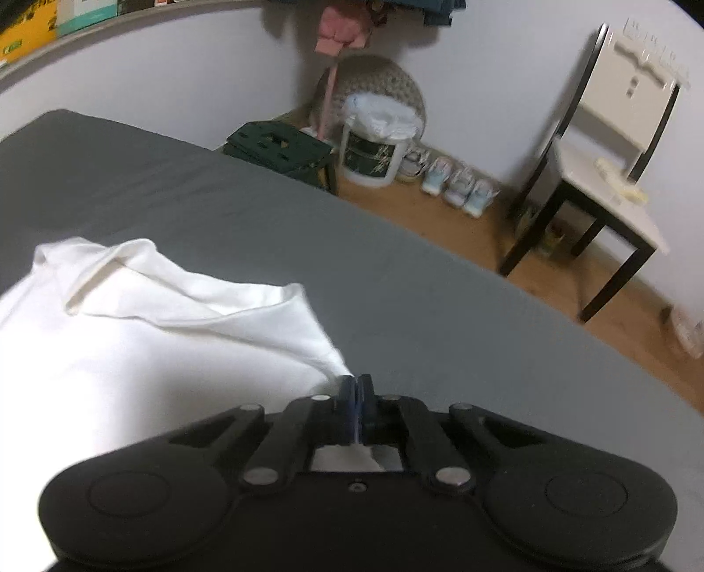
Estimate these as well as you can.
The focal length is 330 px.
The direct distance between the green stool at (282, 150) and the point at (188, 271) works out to 0.743 m.
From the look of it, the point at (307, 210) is 0.246 m from the camera.
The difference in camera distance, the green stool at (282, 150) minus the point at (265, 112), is -0.260 m.
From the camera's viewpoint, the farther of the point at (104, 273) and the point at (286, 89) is the point at (286, 89).
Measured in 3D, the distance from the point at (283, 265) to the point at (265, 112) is 1.168 m.
